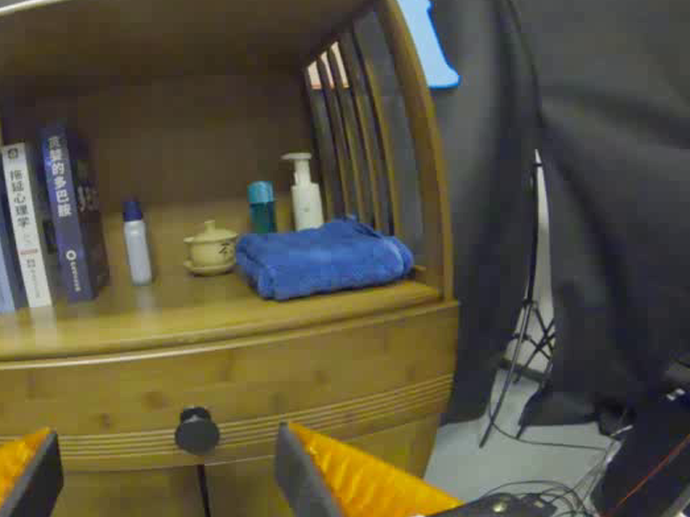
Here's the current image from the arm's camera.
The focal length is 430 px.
Q1. how far away is the spot at pixel (133, 453) from the camera in this shot
Measure in metres. Round it. Just the number.
A1. 0.33

Q2. how far away is the spot at pixel (176, 298) from the camera in this shot
Measure in metres. Round it. Just the number.
A2. 0.49

Q3. how far away is the spot at pixel (234, 135) from the camera in this shot
Measure in metres. Round it. Just the number.
A3. 0.69

Q4. how far away is the spot at pixel (251, 439) from the camera in this shot
Measure in metres. Round it. Just the number.
A4. 0.37

Q5. how far away is the spot at pixel (388, 24) from the camera in this shot
Measure in metres. Round it. Just the number.
A5. 0.41

Q6. how far away is the spot at pixel (90, 393) from the camera in this shot
Measure in metres. Round it. Just the number.
A6. 0.31

